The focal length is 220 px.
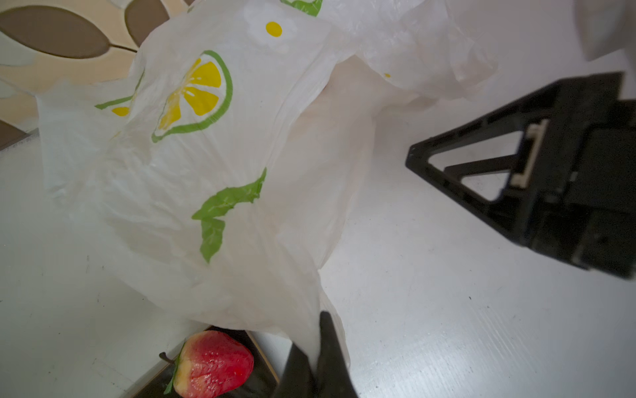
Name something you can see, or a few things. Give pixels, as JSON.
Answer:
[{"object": "plastic bag", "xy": [206, 165]}]

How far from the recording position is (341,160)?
0.305 metres

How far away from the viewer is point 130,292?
0.296 metres

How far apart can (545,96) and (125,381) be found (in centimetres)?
45.0

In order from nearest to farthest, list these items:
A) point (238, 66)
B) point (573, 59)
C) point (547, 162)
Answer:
1. point (547, 162)
2. point (238, 66)
3. point (573, 59)

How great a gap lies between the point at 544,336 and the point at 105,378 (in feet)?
1.662

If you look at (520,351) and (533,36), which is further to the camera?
(533,36)

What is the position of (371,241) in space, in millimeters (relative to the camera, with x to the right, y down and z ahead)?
(67, 50, 276)

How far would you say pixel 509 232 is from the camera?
0.096 metres

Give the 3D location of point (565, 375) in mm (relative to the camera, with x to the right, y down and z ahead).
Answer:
(249, 165, 222)

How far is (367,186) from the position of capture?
0.964 feet

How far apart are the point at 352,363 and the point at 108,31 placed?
56.6cm

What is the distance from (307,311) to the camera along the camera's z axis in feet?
0.292

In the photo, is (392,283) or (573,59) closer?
(392,283)

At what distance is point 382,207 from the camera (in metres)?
0.285

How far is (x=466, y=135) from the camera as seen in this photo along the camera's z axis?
125mm

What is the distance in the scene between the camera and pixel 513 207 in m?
0.098

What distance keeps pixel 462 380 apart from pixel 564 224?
21.7cm
